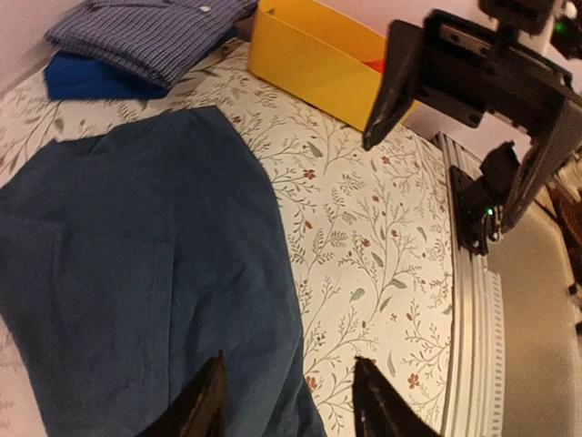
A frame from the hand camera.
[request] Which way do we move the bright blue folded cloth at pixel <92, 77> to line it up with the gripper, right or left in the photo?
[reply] Right.
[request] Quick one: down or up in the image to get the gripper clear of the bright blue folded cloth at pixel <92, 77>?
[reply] Down.
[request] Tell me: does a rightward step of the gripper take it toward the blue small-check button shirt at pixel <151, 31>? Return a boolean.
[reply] False
